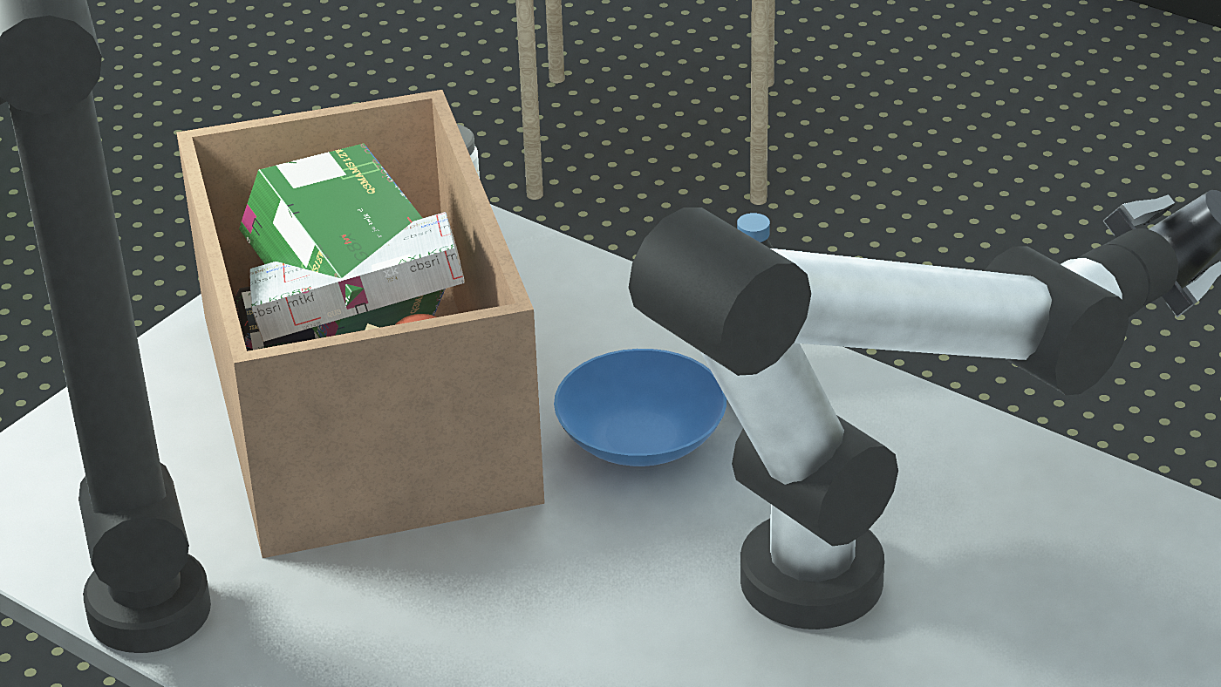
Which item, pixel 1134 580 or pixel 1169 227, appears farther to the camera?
pixel 1169 227

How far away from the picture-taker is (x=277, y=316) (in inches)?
89.35

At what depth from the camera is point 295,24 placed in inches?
189.91

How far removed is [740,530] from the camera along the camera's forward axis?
2.29 metres

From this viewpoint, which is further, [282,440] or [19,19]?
[282,440]

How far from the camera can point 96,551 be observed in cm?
211.1

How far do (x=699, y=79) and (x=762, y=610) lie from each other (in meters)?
2.53

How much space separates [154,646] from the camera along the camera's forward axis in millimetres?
2177

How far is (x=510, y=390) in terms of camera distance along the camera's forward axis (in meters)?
2.24

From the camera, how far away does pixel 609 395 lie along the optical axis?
243.1cm

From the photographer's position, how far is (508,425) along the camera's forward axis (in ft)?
7.42

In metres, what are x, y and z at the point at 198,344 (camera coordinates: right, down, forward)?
(-0.410, 0.001, 2.536)

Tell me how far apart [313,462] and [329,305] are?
145 millimetres

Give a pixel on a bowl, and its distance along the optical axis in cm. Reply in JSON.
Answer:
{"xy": [639, 405], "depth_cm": 243.1}

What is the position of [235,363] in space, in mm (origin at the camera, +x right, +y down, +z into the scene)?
(-315, 17, 2147)

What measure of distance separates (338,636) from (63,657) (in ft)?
4.52

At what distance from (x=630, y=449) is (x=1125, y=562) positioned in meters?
0.47

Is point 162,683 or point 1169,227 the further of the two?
point 1169,227
